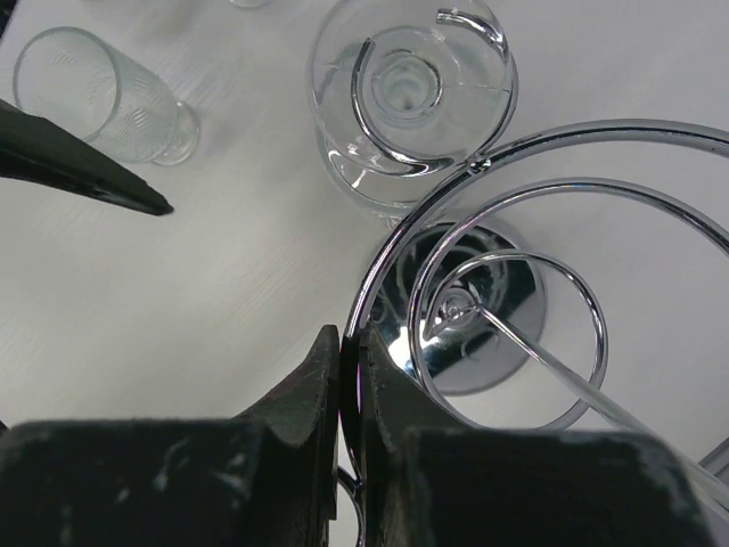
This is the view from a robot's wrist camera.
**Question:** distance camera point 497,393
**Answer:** 36.4 cm

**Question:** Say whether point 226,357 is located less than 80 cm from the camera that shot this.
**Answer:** Yes

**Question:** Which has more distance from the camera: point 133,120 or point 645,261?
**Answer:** Point 645,261

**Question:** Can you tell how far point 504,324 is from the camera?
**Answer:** 34.3 cm

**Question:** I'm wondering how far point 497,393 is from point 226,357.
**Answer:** 22.8 cm

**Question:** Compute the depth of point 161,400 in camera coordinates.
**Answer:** 38.6 cm

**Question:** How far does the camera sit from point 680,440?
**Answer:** 35.7 cm

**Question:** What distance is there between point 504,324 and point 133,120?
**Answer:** 29.1 cm

